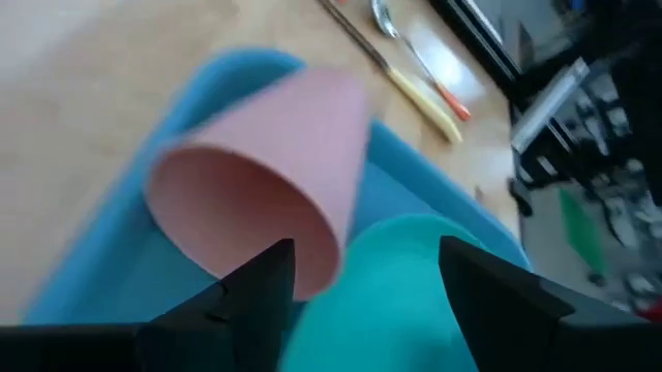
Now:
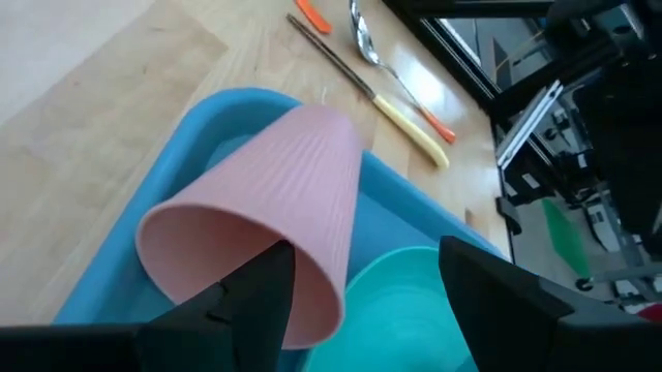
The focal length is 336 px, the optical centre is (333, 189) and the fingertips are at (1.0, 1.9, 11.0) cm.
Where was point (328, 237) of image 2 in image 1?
[333, 190]
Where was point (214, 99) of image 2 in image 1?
[225, 57]
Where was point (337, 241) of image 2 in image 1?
[342, 196]
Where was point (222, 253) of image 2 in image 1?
[233, 202]
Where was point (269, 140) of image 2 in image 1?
[281, 97]
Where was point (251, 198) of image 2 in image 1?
[265, 146]
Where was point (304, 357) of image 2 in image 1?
[302, 309]
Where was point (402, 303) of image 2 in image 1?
[403, 269]
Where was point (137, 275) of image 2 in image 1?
[143, 223]
